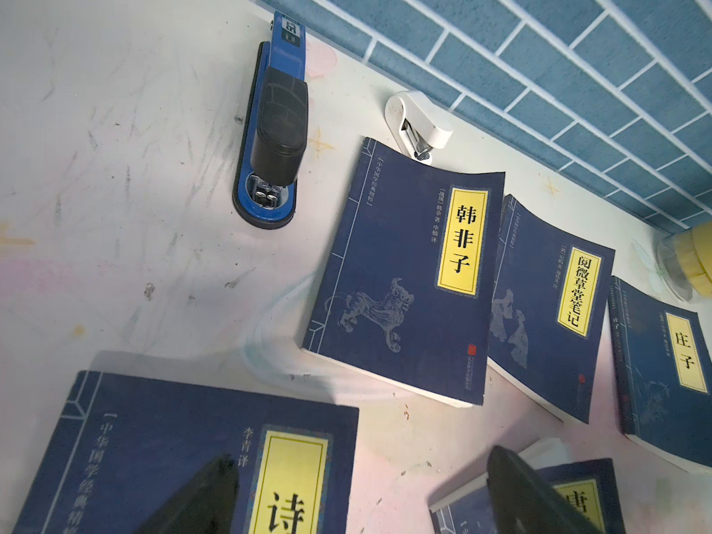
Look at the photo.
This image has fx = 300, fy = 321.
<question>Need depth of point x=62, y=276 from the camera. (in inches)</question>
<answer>It's 6.0in away.</answer>
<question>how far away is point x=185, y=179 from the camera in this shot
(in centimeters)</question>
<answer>I'd say 19.6cm.</answer>
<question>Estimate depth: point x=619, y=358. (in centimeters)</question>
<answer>The camera is 32.3cm from point x=619, y=358.</answer>
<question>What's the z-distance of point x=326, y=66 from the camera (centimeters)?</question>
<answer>Approximately 28.5cm.</answer>
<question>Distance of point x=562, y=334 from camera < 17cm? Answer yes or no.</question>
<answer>No</answer>
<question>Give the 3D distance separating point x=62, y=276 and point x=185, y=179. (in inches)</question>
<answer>Around 3.2in.</answer>
